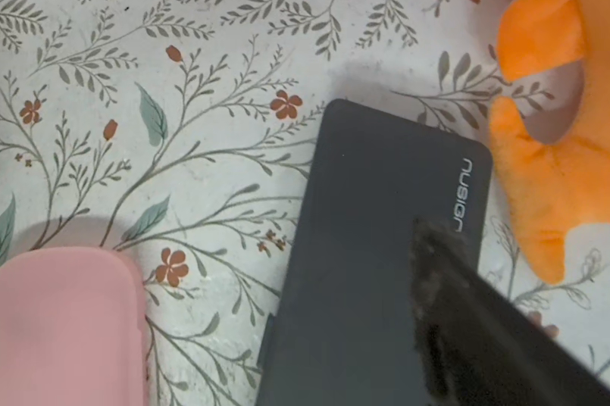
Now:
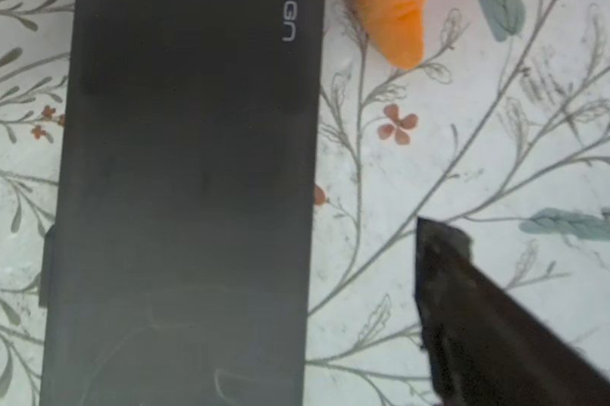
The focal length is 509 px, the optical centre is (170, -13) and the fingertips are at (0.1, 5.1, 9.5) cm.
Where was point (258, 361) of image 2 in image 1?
out of view
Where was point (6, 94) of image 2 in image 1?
[244, 213]
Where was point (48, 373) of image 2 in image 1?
out of view
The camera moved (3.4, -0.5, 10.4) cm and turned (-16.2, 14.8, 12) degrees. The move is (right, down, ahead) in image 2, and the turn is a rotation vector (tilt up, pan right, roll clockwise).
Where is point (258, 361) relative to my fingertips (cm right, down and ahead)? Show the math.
Match in image 1: out of view, so can't triangulate
Estimated depth ≈ 13.5 cm
Right of the camera ≈ 2.3 cm
Down from the camera ≈ 9.3 cm
From the fingertips = (right, down, depth) - fingertips = (2.3, 9.3, 13.5) - (0.1, 5.1, 9.5) = (2.2, 4.2, 4.0) cm
Between the fingers? no
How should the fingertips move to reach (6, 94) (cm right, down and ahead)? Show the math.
Match in image 1: (244, 213)
Lens distortion: small
Without the rotation = (244, 213) rotated by (16.2, -14.8, -12) degrees = (138, 50)
Disparity in x = 138 - 6 = 132 px
Pixels from centre = 138 - 170 = -32 px
Depth = (focal length * move right - pixels from centre * move ahead) / disparity = (509 * 3.4 - (-32) * 10.4) / 132 = (1730.6 - (-332.8)) / 132 = 2063.4 / 132 = 15.6 cm
Right of the camera ≈ -5.0 cm
Down from the camera ≈ 3.1 cm
From the fingertips = (right, down, depth) - fingertips = (-5.0, 3.1, 15.6) - (0.1, 5.1, 9.5) = (-5.1, -2.0, 6.1) cm
Between the fingers? no
